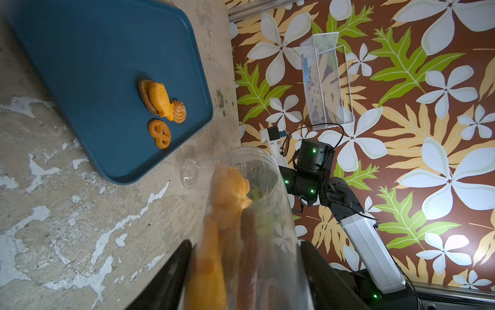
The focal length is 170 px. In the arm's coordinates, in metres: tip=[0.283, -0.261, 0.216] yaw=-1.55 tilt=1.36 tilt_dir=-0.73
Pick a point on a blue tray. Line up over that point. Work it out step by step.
Blue tray: at (95, 45)
Where the gripper would land: (31, 239)
Gap right in the picture: about -0.007 m (as if seen from straight overhead; perspective puts the point's pixel right of the landing spot)
Gap up in the picture: about 0.198 m
Picture right, in the arm's axes = (cos(yaw), sin(yaw)) = (cos(-1.55), sin(-1.55)) = (0.021, -1.000)
Picture up, in the arm's axes = (-sin(yaw), cos(yaw)) = (1.000, 0.021)
Move = gap right * picture right + gap up * picture up = -0.007 * (0.021, -1.000) + 0.198 * (1.000, 0.021) = (0.198, 0.011) m
Target = tip + move = (0.283, -0.261) + (0.198, 0.011) = (0.481, -0.250) m
Length of the move = sqrt(0.198^2 + 0.011^2) = 0.198 m
Lined up to begin with (within 0.02 m)? 0.198 >= 0.02, so no
